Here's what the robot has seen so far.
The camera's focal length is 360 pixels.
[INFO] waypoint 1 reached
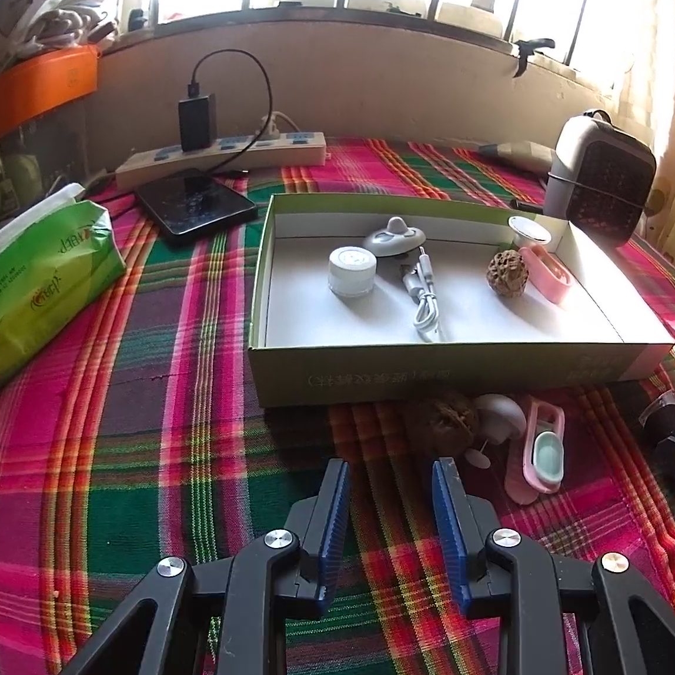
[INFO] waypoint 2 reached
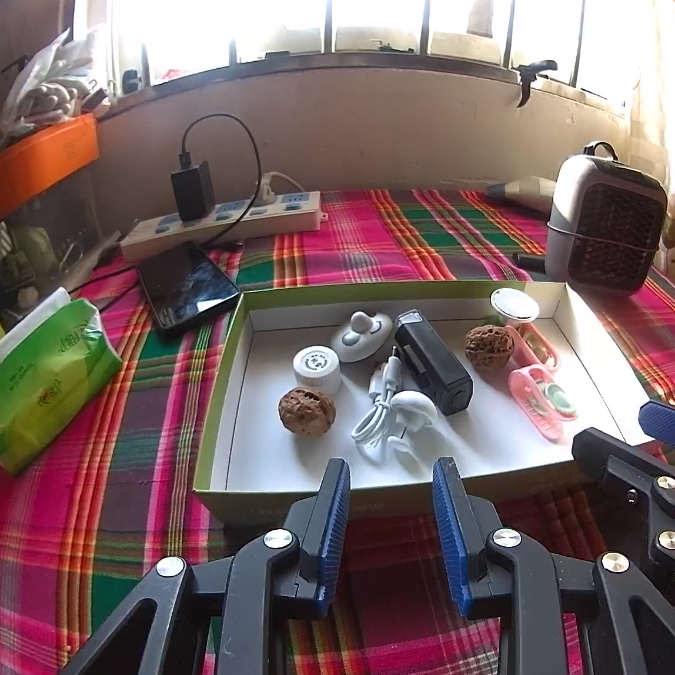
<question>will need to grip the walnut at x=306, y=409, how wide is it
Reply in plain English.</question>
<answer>The estimated width of the walnut at x=306, y=409 is 0.030 metres.</answer>
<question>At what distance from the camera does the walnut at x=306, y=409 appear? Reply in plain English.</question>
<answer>The walnut at x=306, y=409 appears at a camera distance of 0.175 metres.</answer>
